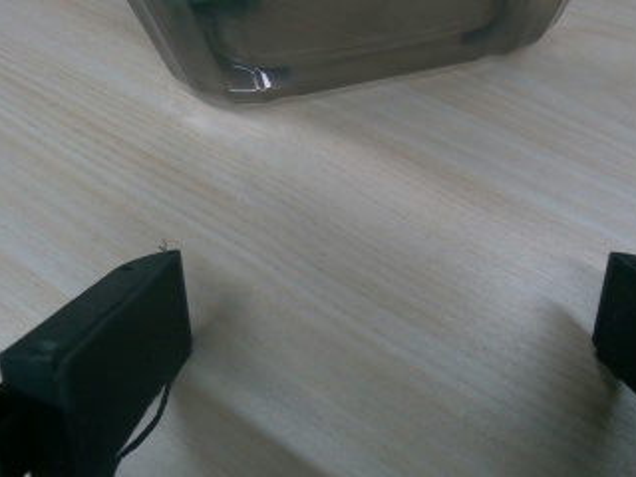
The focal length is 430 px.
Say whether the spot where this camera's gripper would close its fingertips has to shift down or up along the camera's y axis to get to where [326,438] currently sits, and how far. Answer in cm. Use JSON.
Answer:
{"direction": "down", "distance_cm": 3.5}

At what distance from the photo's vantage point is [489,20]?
0.454 ft

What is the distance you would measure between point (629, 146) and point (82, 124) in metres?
0.160

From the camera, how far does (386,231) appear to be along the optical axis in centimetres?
11.0

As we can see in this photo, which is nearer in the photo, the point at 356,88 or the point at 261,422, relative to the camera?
the point at 261,422

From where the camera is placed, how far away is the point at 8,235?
11.8cm

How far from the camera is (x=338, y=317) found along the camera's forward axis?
101 mm

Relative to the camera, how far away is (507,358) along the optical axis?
9.3 centimetres

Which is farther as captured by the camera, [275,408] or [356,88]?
[356,88]

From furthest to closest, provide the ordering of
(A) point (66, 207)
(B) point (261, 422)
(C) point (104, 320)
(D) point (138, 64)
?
(D) point (138, 64), (A) point (66, 207), (B) point (261, 422), (C) point (104, 320)

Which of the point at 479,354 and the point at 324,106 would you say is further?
the point at 324,106

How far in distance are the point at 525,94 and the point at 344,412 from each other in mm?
106

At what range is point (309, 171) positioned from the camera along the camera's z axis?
120mm

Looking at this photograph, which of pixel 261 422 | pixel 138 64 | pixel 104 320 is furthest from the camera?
pixel 138 64

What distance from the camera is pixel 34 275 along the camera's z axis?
0.368 feet

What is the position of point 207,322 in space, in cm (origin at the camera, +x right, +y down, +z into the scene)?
(-2.5, 2.0, 10.3)

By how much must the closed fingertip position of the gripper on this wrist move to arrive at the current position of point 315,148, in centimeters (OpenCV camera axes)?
(-1.9, -3.2, 1.2)

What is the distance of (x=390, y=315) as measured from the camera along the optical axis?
3.95 inches

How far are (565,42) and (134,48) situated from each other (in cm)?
14.3

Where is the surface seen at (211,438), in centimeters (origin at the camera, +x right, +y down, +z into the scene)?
(-2.2, 4.2, 9.2)

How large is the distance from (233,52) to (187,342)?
86 millimetres

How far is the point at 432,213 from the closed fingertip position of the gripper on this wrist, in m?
0.018

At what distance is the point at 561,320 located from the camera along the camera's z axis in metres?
0.096

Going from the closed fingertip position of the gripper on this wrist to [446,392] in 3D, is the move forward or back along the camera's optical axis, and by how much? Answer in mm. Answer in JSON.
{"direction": "back", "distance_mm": 20}

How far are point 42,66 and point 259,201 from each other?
0.091 metres

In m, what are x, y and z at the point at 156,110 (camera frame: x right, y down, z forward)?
(-0.048, -0.039, 0.134)

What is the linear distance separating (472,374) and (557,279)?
3.3 centimetres
